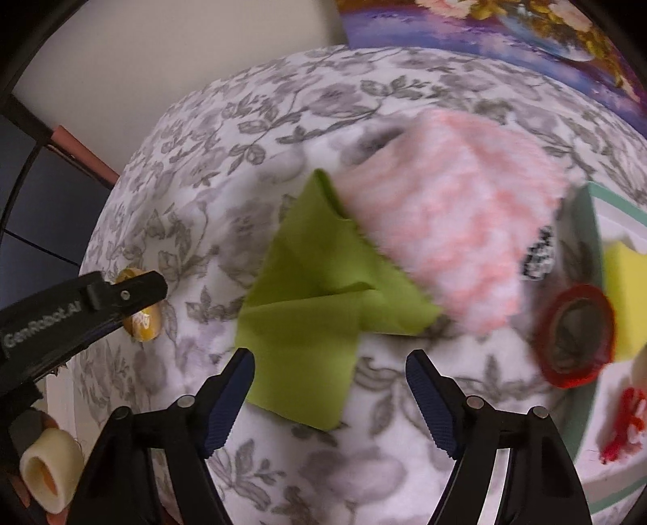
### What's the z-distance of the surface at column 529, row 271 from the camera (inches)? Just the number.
4.1

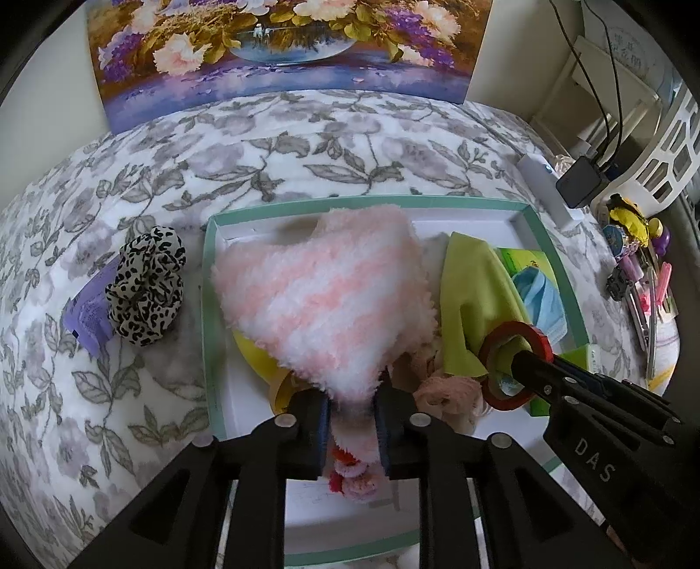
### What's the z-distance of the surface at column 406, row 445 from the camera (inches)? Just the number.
2.8

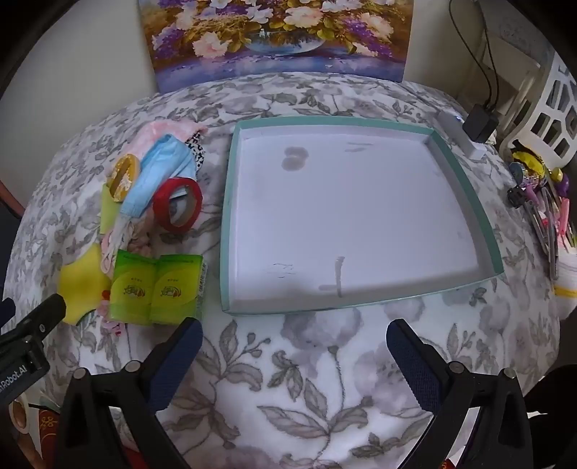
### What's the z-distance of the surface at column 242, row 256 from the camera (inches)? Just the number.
7.9

